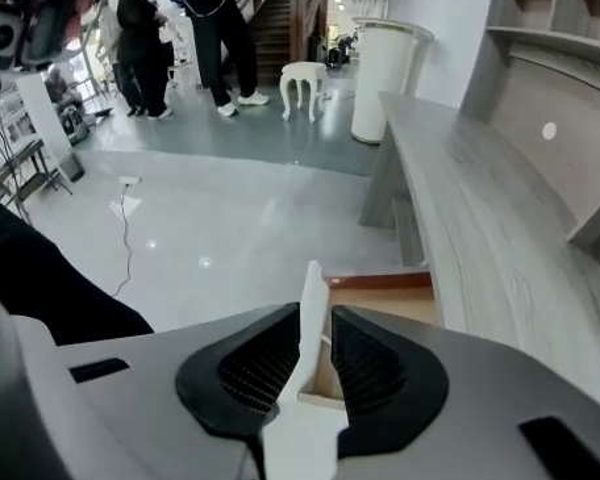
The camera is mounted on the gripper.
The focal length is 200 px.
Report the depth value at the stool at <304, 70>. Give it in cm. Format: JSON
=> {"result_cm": 106.4}
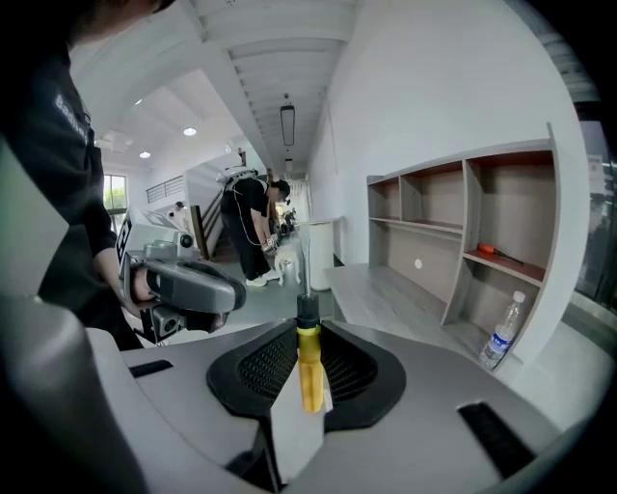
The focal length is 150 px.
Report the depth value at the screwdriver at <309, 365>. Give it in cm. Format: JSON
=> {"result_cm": 9.9}
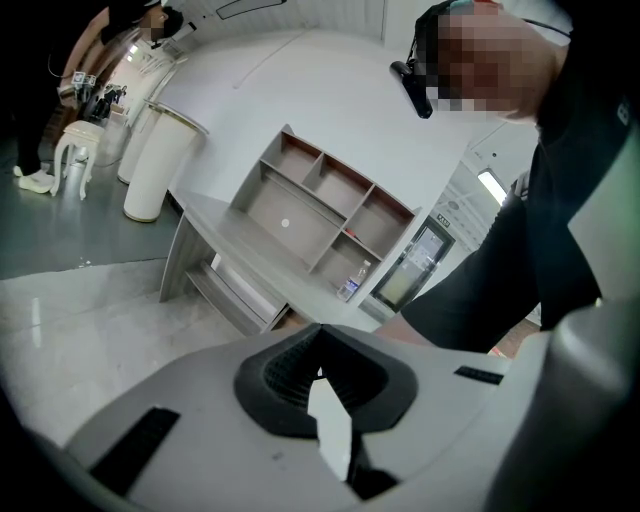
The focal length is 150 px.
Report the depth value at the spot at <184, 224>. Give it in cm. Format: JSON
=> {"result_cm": 57.8}
